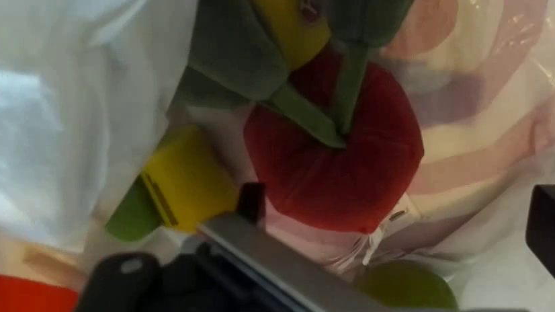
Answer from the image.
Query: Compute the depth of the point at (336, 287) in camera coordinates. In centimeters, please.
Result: ~9.1 centimeters
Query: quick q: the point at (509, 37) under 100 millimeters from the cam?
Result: no
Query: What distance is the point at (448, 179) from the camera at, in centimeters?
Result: ~28.7 centimeters
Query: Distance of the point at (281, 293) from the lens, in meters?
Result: ~0.090 meters
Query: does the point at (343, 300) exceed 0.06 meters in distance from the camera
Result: yes
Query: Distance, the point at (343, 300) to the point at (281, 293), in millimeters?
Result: ~11 millimeters
